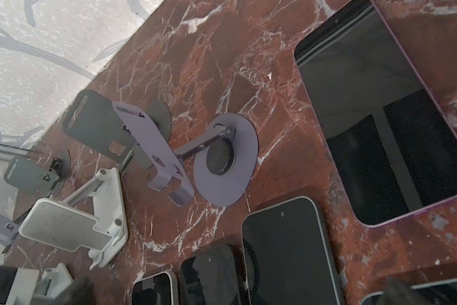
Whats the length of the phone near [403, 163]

5.7 in

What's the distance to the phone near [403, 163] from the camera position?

7.4 in

